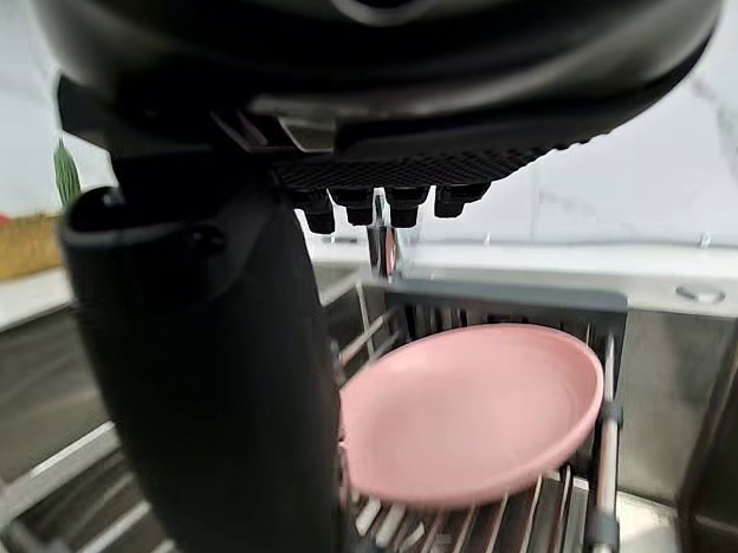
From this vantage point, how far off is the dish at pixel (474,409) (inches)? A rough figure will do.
11 inches.
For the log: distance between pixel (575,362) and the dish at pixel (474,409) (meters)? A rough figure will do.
0.08 meters.
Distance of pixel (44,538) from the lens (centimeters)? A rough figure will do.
19 centimeters.
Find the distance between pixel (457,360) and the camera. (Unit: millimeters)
329 millimeters.
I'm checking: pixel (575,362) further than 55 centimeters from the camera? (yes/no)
No.
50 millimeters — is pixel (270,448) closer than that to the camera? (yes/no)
No.
